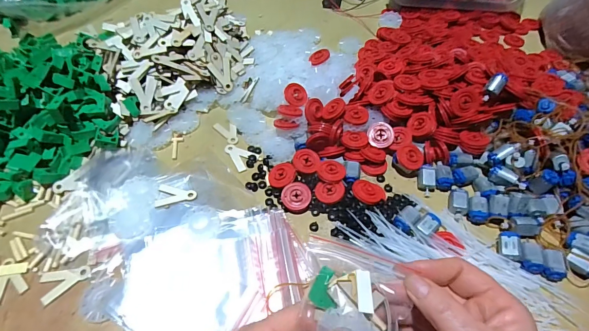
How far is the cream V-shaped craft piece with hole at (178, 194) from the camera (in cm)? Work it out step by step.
Edges: (154, 202), (197, 193)
Physical size ~ 4.9 cm
Size in pixels = sqrt((197 - 154)**2 + (202 - 193)**2) = 44 px
Focal length ~ 330 px
Depth = focal length * physical size / size in pixels = 330 * 4.9 / 44 = 36.8 cm
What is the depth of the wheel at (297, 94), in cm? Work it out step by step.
Edges: (283, 95), (307, 95)
Physical size ~ 3.2 cm
Size in pixels = 307 - 283 = 24 px
Depth = focal length * physical size / size in pixels = 330 * 3.2 / 24 = 44.0 cm
